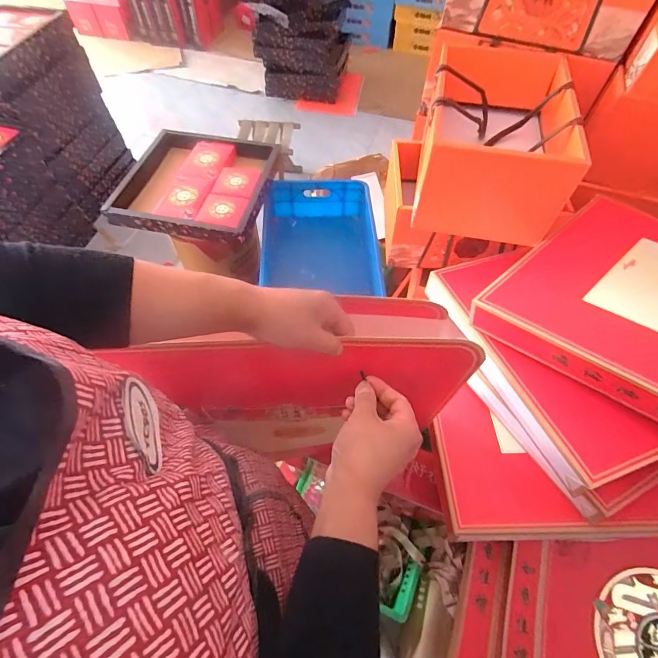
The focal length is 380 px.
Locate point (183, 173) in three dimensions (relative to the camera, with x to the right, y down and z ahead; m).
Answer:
(-0.453, -0.484, 1.195)

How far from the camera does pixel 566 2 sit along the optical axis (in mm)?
727

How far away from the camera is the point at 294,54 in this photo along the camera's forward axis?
2025mm

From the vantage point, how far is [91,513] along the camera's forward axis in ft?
0.472

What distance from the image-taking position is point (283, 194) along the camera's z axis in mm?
1285

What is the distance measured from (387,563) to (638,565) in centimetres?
50.4

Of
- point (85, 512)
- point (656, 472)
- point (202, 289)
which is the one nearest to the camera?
point (85, 512)

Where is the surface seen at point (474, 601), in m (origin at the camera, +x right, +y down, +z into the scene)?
(0.265, 0.496, 0.698)

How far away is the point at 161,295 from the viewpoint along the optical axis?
320 millimetres

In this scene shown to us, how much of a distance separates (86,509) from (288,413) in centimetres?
36.0

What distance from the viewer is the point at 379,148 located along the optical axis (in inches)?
83.81

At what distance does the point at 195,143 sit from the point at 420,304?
46.61 inches

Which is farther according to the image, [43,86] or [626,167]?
[43,86]

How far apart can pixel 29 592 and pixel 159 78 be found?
2.848 meters

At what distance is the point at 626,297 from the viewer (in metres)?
0.591

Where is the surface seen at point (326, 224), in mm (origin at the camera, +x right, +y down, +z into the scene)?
(-8, -377, 1381)

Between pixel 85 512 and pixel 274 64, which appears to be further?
pixel 274 64

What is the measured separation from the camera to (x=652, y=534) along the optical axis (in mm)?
580

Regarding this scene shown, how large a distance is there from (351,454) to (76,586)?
0.216 metres

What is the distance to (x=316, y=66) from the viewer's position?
2054 millimetres

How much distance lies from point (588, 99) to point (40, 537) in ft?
3.527

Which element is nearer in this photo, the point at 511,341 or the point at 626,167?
the point at 511,341

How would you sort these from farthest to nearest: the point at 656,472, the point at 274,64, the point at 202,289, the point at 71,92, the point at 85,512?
1. the point at 274,64
2. the point at 71,92
3. the point at 656,472
4. the point at 202,289
5. the point at 85,512
